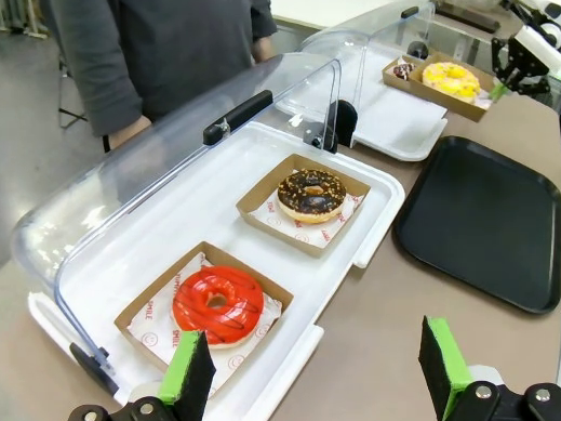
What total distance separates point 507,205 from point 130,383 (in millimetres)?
612

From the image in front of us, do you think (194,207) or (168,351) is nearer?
(168,351)

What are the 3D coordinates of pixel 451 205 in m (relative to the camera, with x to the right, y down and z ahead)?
(0.266, -0.009, 0.573)

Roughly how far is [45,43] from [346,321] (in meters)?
4.153

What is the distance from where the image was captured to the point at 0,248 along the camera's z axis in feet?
4.901

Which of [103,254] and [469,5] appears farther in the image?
[469,5]

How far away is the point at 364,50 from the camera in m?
0.586

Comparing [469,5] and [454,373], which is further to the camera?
[469,5]

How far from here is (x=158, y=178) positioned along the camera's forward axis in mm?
299

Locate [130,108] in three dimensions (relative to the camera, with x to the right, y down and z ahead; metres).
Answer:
(-0.227, -0.153, 0.548)

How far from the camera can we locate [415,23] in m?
0.789

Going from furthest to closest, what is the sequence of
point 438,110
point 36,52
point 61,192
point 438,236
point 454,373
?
point 36,52
point 438,110
point 438,236
point 61,192
point 454,373

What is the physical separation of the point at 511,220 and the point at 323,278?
0.347 metres

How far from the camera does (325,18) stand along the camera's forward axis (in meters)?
1.182

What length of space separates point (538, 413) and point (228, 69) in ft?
2.381

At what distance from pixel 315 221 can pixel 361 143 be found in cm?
21.5

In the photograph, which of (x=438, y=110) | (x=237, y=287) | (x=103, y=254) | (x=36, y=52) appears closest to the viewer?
(x=237, y=287)

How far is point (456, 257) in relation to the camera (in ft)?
1.639

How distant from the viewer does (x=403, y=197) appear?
543mm

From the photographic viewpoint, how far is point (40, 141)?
2044 millimetres

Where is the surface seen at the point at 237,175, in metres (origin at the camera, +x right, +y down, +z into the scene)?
(-0.065, -0.052, 0.582)

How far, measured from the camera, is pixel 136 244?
0.479 m

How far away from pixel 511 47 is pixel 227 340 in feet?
1.859
